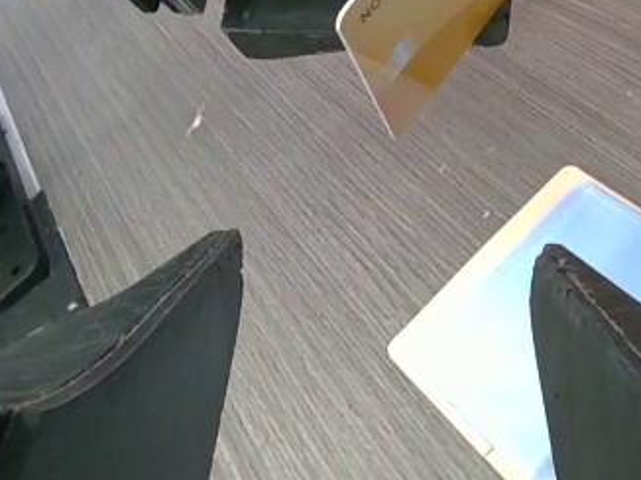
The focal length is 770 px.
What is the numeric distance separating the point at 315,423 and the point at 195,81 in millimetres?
238

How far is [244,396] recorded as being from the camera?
0.329 m

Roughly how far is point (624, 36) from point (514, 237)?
0.106m

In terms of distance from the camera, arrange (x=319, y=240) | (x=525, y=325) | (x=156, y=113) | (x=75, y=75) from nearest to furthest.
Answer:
(x=525, y=325) → (x=319, y=240) → (x=156, y=113) → (x=75, y=75)

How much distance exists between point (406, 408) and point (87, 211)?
0.242 meters

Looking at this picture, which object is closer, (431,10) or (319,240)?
(431,10)

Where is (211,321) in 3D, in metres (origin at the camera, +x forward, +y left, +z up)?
(0.130, 0.018, -0.013)

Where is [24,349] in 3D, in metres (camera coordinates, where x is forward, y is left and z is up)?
(0.096, 0.035, -0.013)

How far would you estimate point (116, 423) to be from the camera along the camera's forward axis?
0.090 m

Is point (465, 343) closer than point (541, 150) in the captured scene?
Yes

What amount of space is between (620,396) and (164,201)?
0.351m

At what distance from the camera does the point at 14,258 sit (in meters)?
0.443

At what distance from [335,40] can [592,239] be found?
0.131 m

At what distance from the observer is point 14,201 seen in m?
0.472

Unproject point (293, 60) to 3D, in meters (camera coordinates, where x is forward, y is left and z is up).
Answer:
(0.424, 0.014, 0.100)

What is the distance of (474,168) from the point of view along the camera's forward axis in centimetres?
32.5

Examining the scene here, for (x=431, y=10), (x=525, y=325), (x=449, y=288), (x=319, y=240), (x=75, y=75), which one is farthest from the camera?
(x=75, y=75)

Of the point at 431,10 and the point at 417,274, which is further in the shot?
the point at 417,274

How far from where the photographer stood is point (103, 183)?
1.493 feet

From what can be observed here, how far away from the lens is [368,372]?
30.4 cm

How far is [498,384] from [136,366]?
19.2cm

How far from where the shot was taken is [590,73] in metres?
0.317

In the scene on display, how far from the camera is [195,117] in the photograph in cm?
44.3
